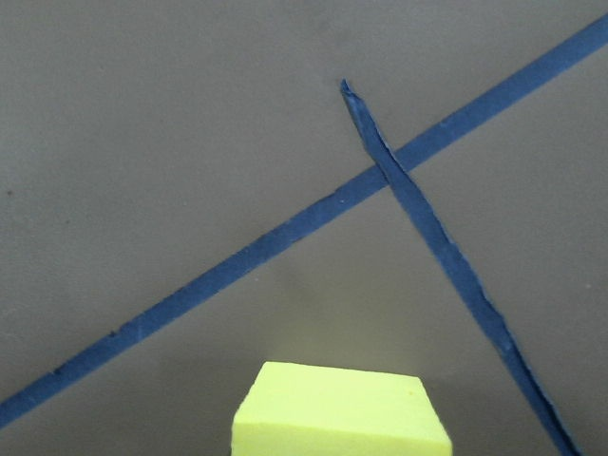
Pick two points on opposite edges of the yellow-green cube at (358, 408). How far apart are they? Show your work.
True size ≈ 6.3 cm
Endpoints: (238, 408), (432, 408)
Size in pixels = 432 − 238 = 194 px
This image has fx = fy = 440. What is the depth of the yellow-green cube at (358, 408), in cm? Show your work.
Distance = focal length × true size ÷ size in pixels = 440 × 6.3 ÷ 194 = 14.3 cm
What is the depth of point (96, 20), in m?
0.19
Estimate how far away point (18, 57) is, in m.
0.19
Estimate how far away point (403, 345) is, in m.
0.18
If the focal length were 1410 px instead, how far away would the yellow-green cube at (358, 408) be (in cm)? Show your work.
Distance = focal length × true size ÷ size in pixels = 1410 × 6.3 ÷ 194 = 45.8 cm
